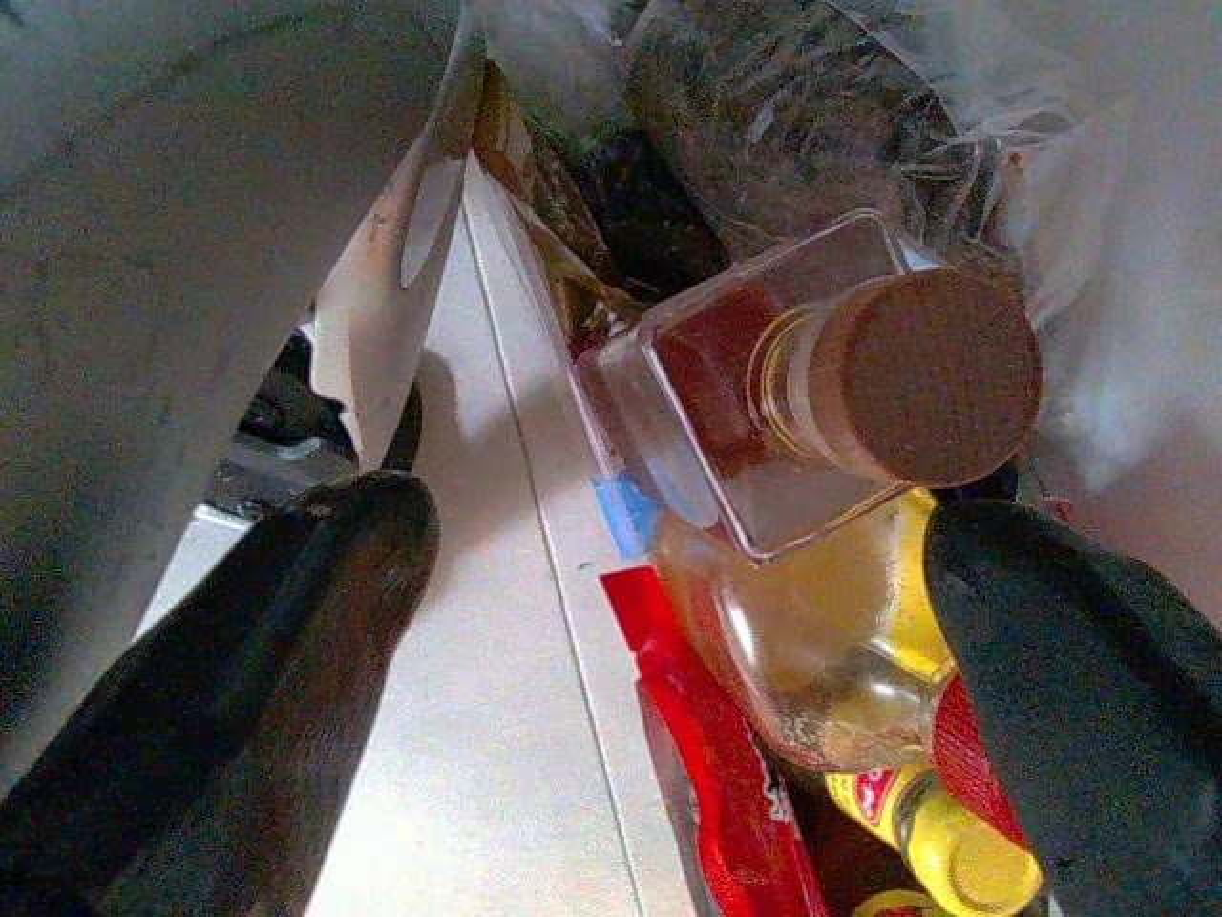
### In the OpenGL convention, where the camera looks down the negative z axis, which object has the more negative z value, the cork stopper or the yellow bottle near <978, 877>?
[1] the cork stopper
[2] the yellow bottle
2

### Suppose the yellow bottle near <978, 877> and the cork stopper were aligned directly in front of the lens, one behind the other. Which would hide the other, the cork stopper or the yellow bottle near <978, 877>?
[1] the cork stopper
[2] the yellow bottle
1

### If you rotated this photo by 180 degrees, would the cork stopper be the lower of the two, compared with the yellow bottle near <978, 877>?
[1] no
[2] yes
2

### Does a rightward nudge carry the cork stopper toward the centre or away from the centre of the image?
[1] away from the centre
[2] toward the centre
1

